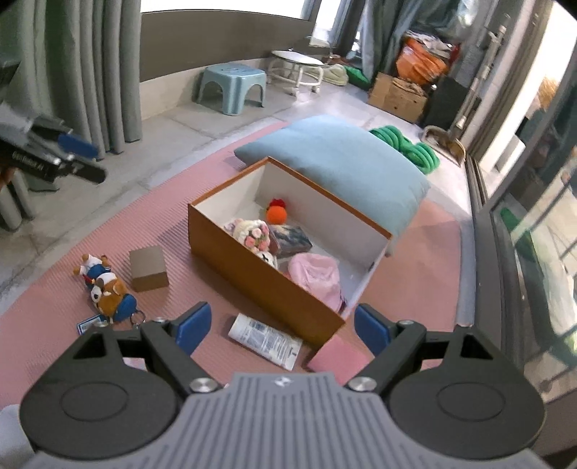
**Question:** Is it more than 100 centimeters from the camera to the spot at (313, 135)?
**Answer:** no

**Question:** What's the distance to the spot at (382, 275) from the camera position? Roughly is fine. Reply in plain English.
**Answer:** The depth is 56 centimeters.

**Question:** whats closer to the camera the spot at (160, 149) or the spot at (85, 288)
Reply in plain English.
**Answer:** The spot at (85, 288) is in front.

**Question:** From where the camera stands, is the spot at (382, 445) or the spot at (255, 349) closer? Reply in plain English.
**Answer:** The spot at (382, 445), by the look of it.

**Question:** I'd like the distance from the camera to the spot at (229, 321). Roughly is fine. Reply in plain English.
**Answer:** It's roughly 41 centimeters from the lens.

